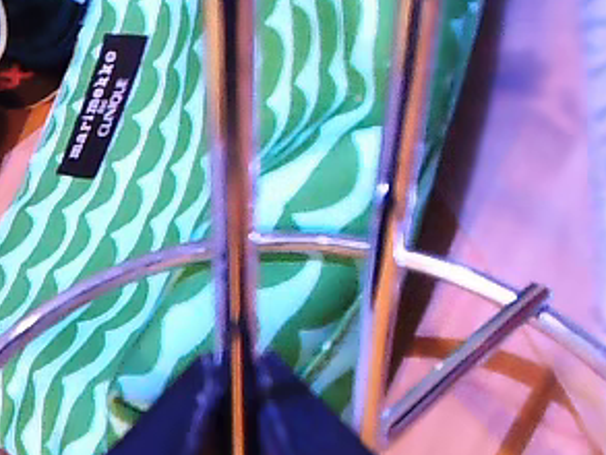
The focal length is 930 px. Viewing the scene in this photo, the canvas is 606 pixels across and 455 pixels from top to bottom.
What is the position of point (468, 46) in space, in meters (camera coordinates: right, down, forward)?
(0.039, -0.043, 0.224)

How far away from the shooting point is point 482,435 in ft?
0.702

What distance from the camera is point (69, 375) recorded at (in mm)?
238

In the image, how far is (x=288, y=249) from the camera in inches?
7.77

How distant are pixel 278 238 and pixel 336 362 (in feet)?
0.096

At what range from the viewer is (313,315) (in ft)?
0.649

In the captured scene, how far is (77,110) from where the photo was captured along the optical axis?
311 millimetres

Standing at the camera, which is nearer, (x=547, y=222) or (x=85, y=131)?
(x=547, y=222)

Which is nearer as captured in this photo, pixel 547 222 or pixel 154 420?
pixel 154 420

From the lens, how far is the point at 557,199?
226mm

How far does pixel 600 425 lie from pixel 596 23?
3.87 inches

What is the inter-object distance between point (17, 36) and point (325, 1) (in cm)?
13.6

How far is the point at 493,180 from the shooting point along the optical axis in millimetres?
237

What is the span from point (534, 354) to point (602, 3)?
0.297ft

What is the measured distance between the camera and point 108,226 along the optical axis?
279 mm

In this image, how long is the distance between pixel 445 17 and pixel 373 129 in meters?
0.032

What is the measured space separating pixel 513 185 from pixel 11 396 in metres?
0.142

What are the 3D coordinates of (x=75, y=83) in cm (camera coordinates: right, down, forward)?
(-7.8, -5.0, 31.6)

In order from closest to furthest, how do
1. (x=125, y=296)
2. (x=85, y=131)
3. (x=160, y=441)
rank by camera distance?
(x=160, y=441)
(x=125, y=296)
(x=85, y=131)

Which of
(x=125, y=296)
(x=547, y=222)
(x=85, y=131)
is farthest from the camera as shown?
(x=85, y=131)

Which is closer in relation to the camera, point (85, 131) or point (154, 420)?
point (154, 420)

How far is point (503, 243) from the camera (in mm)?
229

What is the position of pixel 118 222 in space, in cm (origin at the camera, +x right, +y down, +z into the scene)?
(-5.5, -0.1, 27.7)
